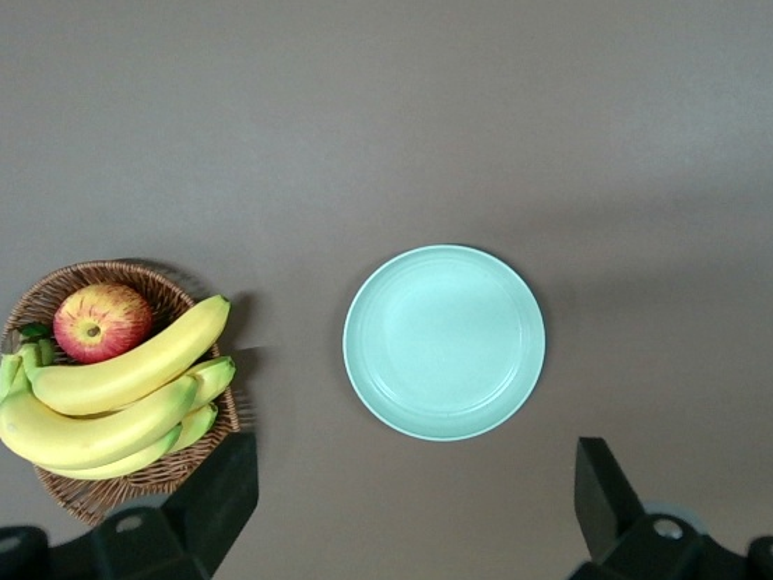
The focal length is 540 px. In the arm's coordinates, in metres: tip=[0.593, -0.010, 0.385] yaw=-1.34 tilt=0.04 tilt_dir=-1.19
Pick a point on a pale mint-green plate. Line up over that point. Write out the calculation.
Pale mint-green plate: pixel (445, 341)
Spot straight below the gripper: (427, 294)
Offset right in the image ≈ 0.016 m
Offset up in the image ≈ -0.050 m
Image right, in the arm's axes = (cos(yaw), sin(yaw)) = (cos(-1.34), sin(-1.34)) = (0.229, -0.973)
Image up, in the arm's axes = (-sin(yaw), cos(yaw)) = (0.973, 0.229)
Move = offset right × image right + offset up × image up = 0.016 × (0.229, -0.973) + (-0.050) × (0.973, 0.229) = (-0.045, -0.027) m
New position = tip + move = (0.593, -0.010) + (-0.045, -0.027) = (0.548, -0.037) m
Distance to move = √((-0.045)² + (-0.027)²) = 0.052 m
Lined up to begin with (within 0.02 m)? 0.052 ≥ 0.02, so no
